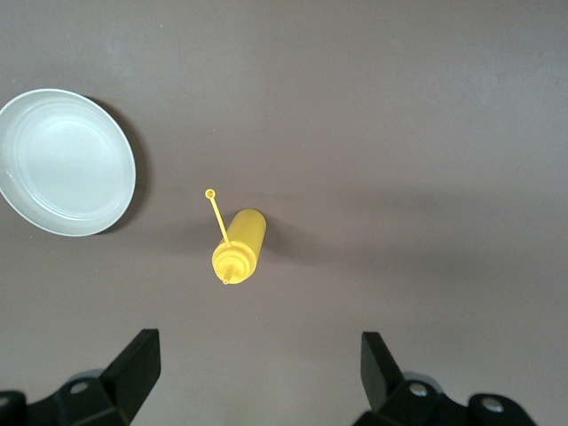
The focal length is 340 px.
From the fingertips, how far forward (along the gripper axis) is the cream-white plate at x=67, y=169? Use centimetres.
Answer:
33.0 centimeters forward.
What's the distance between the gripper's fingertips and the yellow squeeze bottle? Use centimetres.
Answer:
My estimate: 19.5 centimeters.
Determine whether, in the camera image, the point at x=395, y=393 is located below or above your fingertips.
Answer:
In the camera image, the point at x=395, y=393 is below the fingertips.
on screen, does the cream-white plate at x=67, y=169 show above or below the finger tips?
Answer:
In the camera image, the cream-white plate at x=67, y=169 is above the finger tips.
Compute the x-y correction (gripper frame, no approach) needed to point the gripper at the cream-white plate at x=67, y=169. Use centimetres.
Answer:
Go 29.3 centimeters left and 8.6 centimeters up.
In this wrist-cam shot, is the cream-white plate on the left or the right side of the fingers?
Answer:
That's left.
